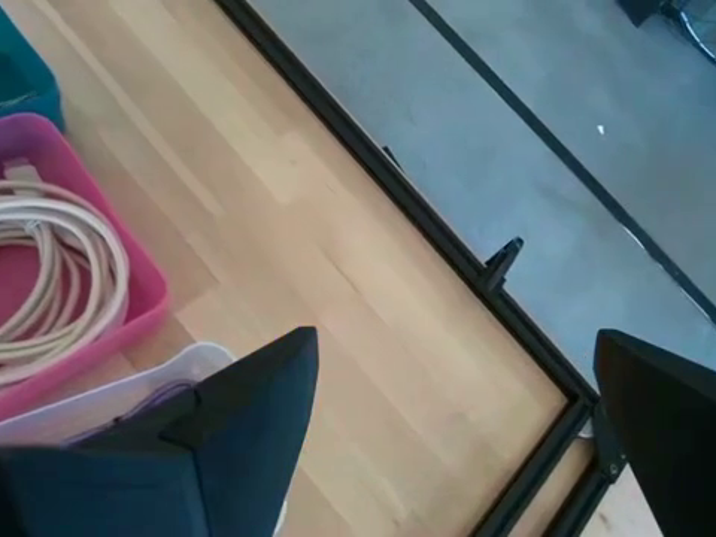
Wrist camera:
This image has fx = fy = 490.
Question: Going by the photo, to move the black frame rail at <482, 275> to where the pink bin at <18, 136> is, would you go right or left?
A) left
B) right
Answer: A

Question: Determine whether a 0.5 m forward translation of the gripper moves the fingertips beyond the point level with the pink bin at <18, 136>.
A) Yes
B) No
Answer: A

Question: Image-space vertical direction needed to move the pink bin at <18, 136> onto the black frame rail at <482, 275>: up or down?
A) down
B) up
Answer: A

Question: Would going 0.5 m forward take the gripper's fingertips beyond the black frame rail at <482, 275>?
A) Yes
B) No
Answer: A

